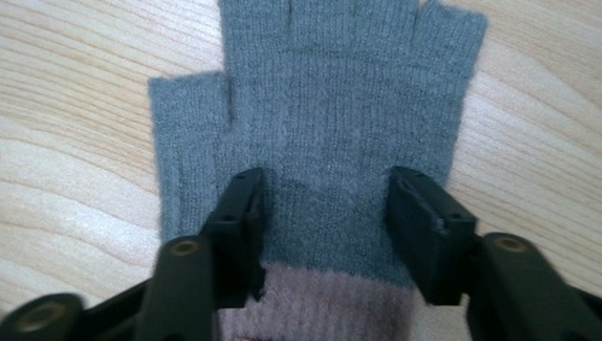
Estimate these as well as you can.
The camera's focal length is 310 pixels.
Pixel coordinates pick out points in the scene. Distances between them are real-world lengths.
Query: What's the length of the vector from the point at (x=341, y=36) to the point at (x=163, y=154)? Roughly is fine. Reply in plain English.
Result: The segment joining the point at (x=341, y=36) and the point at (x=163, y=154) has a length of 7 centimetres.
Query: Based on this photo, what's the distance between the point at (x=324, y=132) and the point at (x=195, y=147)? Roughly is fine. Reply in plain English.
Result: The vector from the point at (x=324, y=132) to the point at (x=195, y=147) has a length of 4 centimetres.
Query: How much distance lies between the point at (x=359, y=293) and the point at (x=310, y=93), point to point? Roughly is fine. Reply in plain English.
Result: The point at (x=310, y=93) lies at a distance from the point at (x=359, y=293) of about 7 centimetres.
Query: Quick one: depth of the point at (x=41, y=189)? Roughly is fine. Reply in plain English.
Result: The point at (x=41, y=189) has a depth from the camera of 12 centimetres.
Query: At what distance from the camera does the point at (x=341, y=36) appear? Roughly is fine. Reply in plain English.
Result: The photo places the point at (x=341, y=36) at a depth of 10 centimetres.
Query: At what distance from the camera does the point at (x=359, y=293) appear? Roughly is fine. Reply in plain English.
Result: The distance between the camera and the point at (x=359, y=293) comes out to 11 centimetres.
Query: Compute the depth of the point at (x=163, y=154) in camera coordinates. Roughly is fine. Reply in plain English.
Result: Measured from the camera, the point at (x=163, y=154) is 11 centimetres away.
